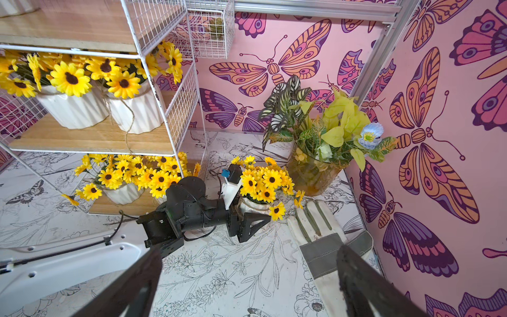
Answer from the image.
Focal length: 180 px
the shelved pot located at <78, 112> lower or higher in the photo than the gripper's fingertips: higher
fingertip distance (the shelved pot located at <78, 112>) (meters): 0.40
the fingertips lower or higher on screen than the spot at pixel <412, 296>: higher
